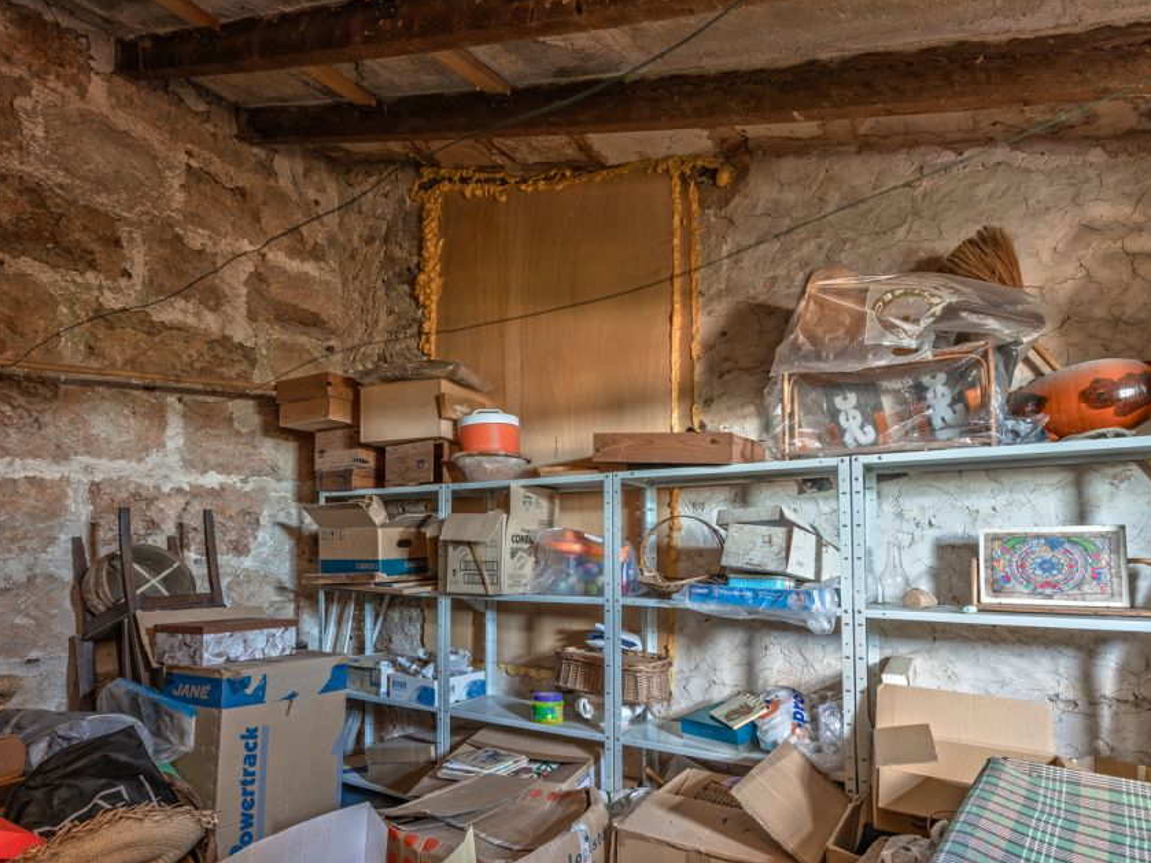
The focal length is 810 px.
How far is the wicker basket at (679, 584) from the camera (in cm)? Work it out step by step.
Endpoints: (638, 550), (723, 550)
Physical size ≈ 24.8 cm
Size in the image = 723 − 638 = 85 px
Depth = focal length × physical size ÷ size in the image = 810 × 24.8 ÷ 85 = 236.3 cm
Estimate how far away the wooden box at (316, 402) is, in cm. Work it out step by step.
Endpoints: (275, 401), (359, 401)
Physical size ≈ 30.4 cm
Size in the image = 359 − 275 = 84 px
Depth = focal length × physical size ÷ size in the image = 810 × 30.4 ÷ 84 = 293.1 cm
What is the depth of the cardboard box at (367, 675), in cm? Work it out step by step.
Endpoints: (347, 670), (393, 670)
Physical size ≈ 16.0 cm
Size in the image = 393 − 347 = 46 px
Depth = focal length × physical size ÷ size in the image = 810 × 16.0 ÷ 46 = 281.7 cm
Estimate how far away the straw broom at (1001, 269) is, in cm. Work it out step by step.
Endpoints: (951, 250), (1059, 369)
Physical size ≈ 41.0 cm
Size in the image = √((1059 − 951)² + (369 − 250)²) = 161 px
Depth = focal length × physical size ÷ size in the image = 810 × 41.0 ÷ 161 = 206.3 cm
